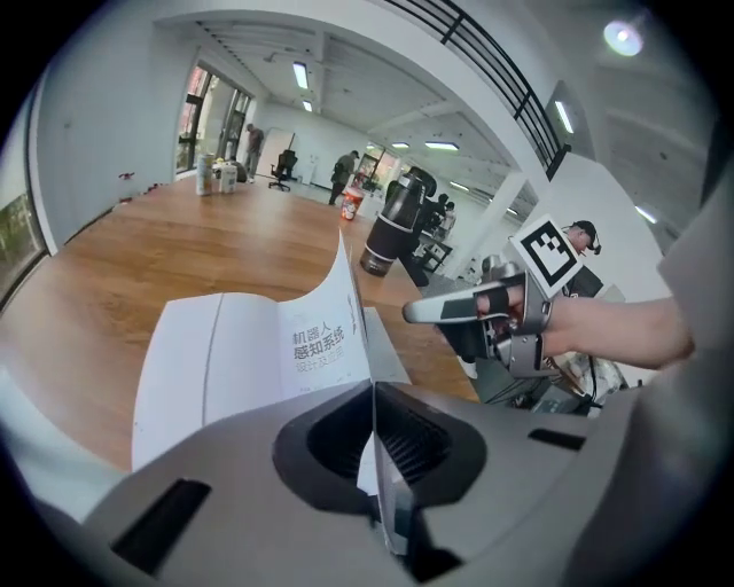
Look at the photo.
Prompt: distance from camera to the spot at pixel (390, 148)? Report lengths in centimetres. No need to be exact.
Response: 507 cm

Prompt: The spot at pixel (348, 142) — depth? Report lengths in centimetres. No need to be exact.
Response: 496 cm

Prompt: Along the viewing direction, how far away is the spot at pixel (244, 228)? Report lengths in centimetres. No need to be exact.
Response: 38 cm

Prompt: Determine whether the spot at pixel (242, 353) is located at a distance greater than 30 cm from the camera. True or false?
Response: false

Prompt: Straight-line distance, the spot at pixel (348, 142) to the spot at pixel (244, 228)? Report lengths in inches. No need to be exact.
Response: 277 in

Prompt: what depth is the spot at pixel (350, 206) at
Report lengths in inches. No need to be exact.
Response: 28 in

